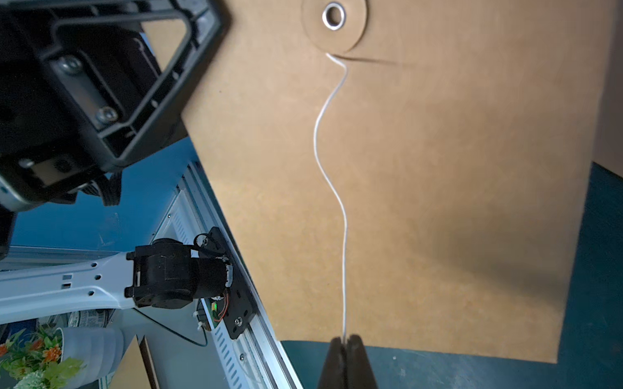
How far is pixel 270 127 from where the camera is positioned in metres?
0.12

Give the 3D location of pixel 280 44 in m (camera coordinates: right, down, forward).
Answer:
(-0.011, -0.053, 0.107)

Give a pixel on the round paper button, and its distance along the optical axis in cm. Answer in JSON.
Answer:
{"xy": [334, 15], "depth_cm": 9.7}

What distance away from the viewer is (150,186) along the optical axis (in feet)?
2.35

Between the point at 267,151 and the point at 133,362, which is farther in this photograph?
the point at 133,362

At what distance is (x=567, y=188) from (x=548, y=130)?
23 mm

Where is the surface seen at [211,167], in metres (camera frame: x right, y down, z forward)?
(-0.049, -0.013, 0.145)

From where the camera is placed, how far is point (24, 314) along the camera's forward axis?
33.0 cm

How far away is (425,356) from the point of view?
0.28m

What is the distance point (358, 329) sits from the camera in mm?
161

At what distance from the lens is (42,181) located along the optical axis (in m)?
0.12

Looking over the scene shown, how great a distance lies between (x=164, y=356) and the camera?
2.000 ft

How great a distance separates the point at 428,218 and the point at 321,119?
0.06 metres

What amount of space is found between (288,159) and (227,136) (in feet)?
0.10

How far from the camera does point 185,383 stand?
0.54 m

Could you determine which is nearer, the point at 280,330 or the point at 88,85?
the point at 88,85

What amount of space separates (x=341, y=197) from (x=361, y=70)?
0.05 metres

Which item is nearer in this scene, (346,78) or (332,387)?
(332,387)
